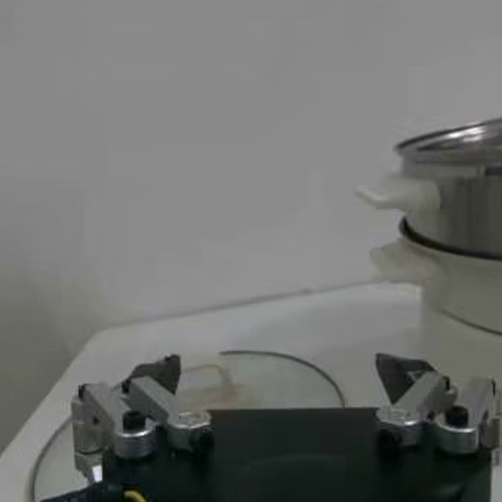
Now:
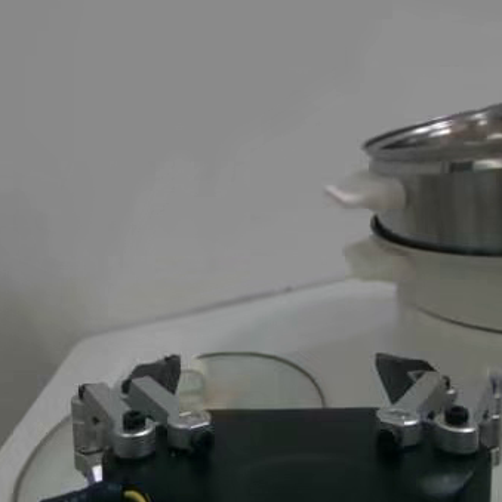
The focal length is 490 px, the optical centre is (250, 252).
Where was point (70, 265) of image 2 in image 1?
[91, 257]
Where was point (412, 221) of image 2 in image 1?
[444, 224]
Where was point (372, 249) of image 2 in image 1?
[400, 251]
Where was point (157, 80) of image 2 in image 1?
[186, 76]
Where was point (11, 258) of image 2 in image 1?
[33, 247]
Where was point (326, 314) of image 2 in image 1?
[345, 317]
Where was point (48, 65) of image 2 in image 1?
[79, 57]
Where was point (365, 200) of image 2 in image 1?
[396, 201]
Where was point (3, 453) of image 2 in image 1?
[19, 439]
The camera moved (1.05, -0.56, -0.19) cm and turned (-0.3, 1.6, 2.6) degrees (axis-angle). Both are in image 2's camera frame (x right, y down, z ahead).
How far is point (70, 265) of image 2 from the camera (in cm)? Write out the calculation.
Same point in image 1: (91, 257)
Lens distortion: small
Corrected for the turn = (91, 257) rotated by (0.3, -1.6, -2.6) degrees = (76, 262)
Disparity in x = 76 - 70 = 6 px, too small to triangulate
Depth: about 73.7 cm
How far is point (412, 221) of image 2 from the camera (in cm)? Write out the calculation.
Same point in image 1: (444, 224)
Lens distortion: small
Corrected for the turn = (444, 224) rotated by (0.3, -1.6, -2.6) degrees = (427, 213)
Disparity in x = 427 - 412 = 15 px
Pixels from centre = 427 - 250 = 177 px
Depth = (focal length * move right - pixels from centre * move ahead) / disparity = (490 * 1.05 - 177 * (-0.19)) / 15 = (514.5 - (-33.63)) / 15 = 548.13 / 15 = 36.5 cm
